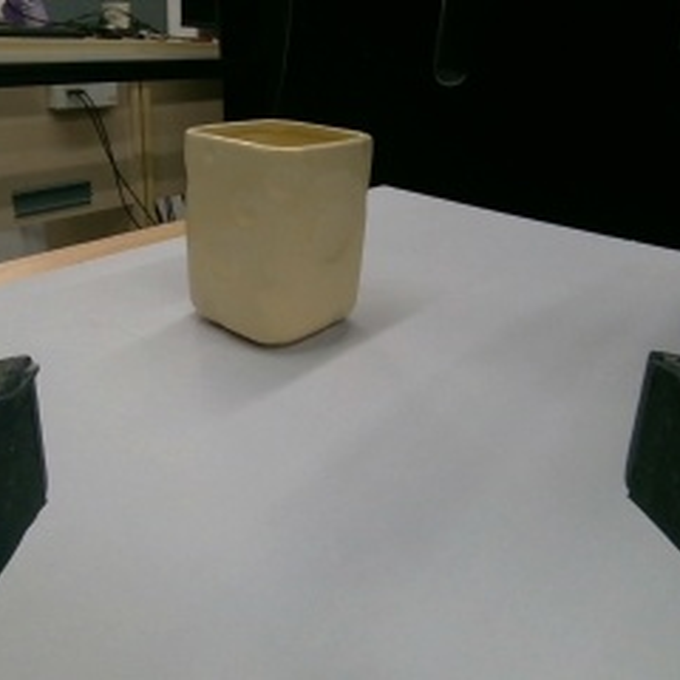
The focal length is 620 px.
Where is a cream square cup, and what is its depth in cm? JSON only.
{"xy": [276, 171], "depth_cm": 29.3}
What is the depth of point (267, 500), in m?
0.233
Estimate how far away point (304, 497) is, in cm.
23.5
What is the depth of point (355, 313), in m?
0.393
